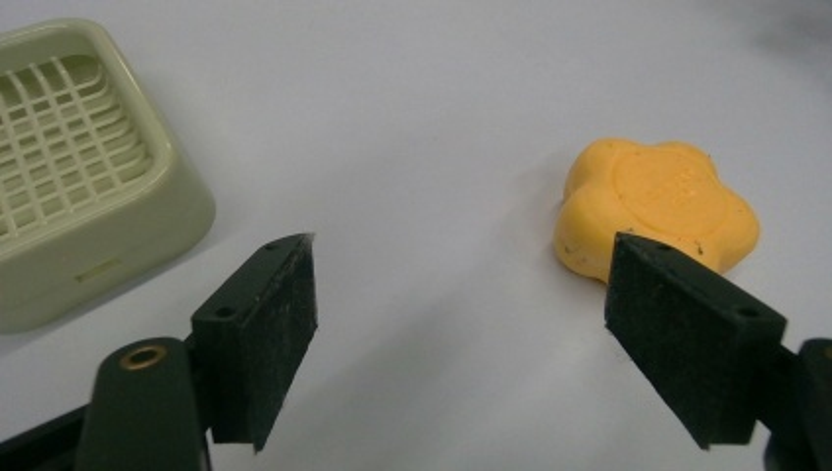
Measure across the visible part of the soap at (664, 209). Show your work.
Physical size ≈ 6.1 cm
Edge pixels: (560, 209), (750, 209)
Size in the image = 750 - 560 = 190 px
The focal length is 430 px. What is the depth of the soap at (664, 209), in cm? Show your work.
Depth = focal length × physical size / size in the image = 430 × 6.1 / 190 = 13.8 cm
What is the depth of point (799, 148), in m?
0.20
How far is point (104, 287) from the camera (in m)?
0.15
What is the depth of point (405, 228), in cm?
17.1
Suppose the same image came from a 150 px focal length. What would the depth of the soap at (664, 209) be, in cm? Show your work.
Depth = focal length × physical size / size in the image = 150 × 6.1 / 190 = 4.8 cm
